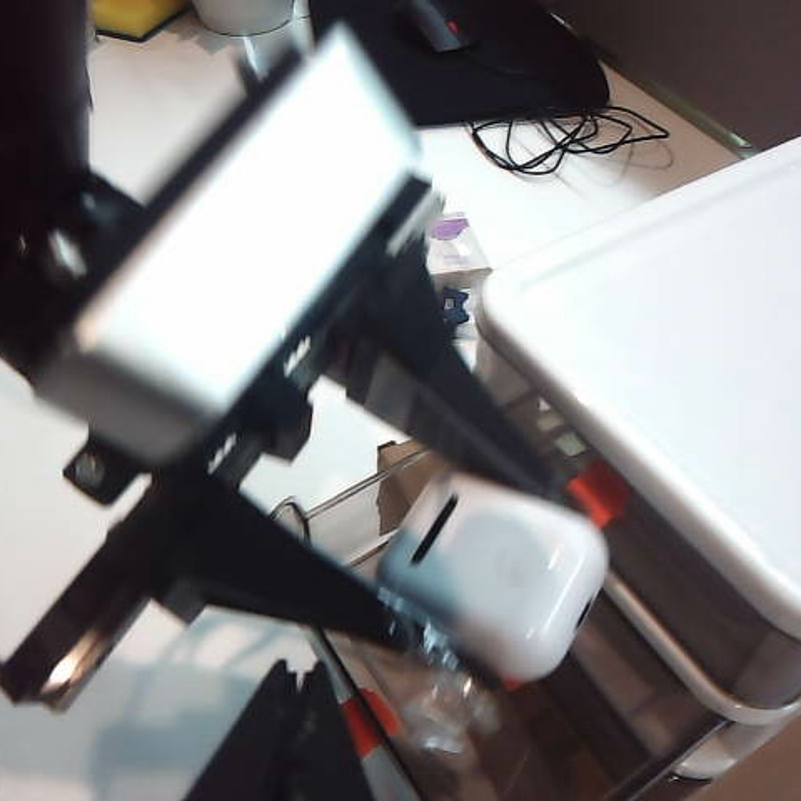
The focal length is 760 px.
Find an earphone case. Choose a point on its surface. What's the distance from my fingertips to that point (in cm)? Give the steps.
Where the fingertips would meet: pixel (302, 693), depth ≈ 9.6 cm
Earphone case: pixel (498, 576), depth ≈ 17.9 cm
Forward = object depth - fingertip depth = 17.9 - 9.6 = 8.3 cm
Right of the fingertips ≈ 3.8 cm
Down from the fingertips ≈ 0.5 cm
Total distance = √(forward² + right² + down²) = √(8.3² + 3.8² + 0.5²) = 9.1 cm
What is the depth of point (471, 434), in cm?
18.1
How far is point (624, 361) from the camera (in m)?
0.203
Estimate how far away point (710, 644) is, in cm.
19.3
